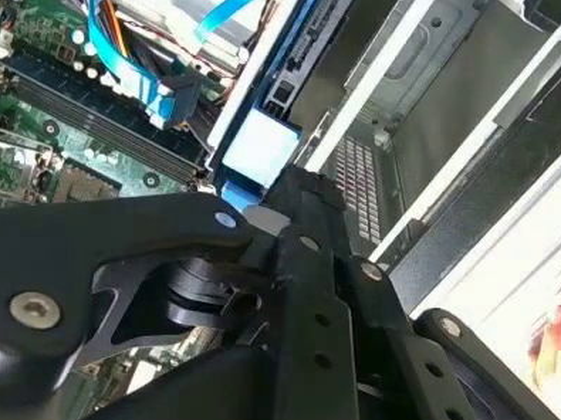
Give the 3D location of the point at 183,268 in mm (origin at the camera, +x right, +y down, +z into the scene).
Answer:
(-18, 11, 106)

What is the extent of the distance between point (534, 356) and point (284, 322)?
43.1 cm

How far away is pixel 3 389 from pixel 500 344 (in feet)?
1.499

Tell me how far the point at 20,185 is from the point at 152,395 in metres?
0.367

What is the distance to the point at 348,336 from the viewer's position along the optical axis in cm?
9.0

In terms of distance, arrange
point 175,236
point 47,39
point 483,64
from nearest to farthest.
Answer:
point 175,236
point 483,64
point 47,39

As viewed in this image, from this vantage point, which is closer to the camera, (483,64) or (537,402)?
(537,402)

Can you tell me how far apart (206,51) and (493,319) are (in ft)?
0.986

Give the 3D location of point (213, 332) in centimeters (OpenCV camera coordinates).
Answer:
(-1.3, 2.4, 10.8)

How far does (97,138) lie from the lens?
370 millimetres

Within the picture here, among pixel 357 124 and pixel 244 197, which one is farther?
pixel 357 124

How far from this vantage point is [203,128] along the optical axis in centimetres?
29.4

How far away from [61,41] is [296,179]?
0.255 m

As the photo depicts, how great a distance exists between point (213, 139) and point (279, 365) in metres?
0.162

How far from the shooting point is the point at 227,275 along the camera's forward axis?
0.346 ft

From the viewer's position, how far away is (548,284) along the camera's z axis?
42.5cm

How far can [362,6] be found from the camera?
0.193 m

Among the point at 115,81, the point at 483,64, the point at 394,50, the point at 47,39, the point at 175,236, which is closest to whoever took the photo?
the point at 175,236

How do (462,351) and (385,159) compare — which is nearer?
(462,351)

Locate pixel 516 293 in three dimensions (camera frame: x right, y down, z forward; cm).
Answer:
(18.0, 6.4, 43.2)

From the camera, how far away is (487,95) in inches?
9.91

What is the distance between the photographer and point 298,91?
0.686 feet

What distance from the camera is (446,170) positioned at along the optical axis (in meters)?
0.203
